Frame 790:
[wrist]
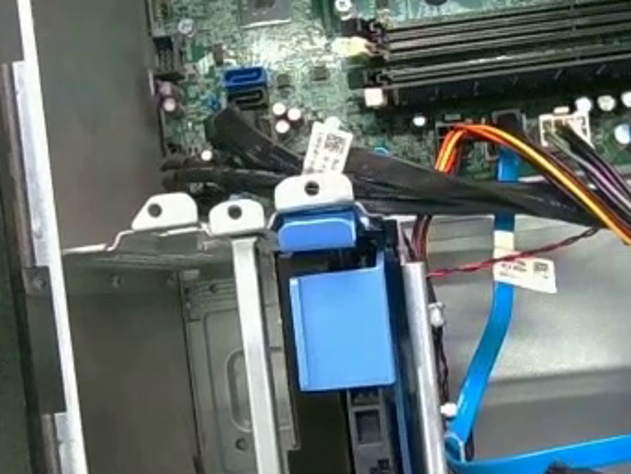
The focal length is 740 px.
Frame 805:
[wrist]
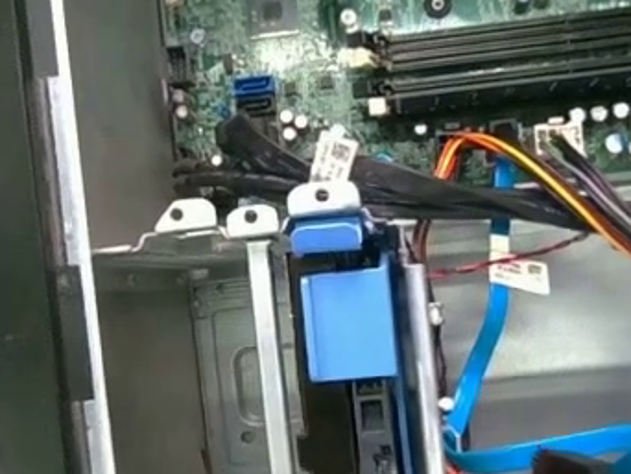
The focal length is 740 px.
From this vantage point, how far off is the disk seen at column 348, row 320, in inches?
6.9 in from the camera.
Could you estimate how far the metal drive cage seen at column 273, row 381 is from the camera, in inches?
About 7.1 in.
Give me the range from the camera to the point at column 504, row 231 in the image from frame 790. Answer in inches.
Close to 10.0 in.
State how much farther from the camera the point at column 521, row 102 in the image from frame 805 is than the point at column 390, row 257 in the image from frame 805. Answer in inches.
Around 4.8 in, I think.
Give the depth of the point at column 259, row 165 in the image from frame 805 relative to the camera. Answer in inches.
The camera is 10.6 in from the point at column 259, row 165 in the image from frame 805.
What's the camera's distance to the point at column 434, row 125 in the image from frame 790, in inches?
I'd estimate 11.6 in.
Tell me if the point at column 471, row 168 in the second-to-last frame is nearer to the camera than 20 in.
Yes
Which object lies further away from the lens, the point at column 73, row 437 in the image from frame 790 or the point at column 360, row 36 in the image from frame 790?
The point at column 360, row 36 in the image from frame 790, I'd say.
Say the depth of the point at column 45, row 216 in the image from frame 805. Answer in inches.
About 6.8 in.
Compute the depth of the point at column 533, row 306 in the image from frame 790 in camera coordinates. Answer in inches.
The camera is 12.2 in from the point at column 533, row 306 in the image from frame 790.
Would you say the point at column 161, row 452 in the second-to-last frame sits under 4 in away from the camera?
No
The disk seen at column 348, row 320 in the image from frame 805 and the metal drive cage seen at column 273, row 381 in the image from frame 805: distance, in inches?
They're about 0.9 in apart.
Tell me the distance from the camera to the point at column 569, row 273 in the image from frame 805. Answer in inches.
It's about 12.7 in away.
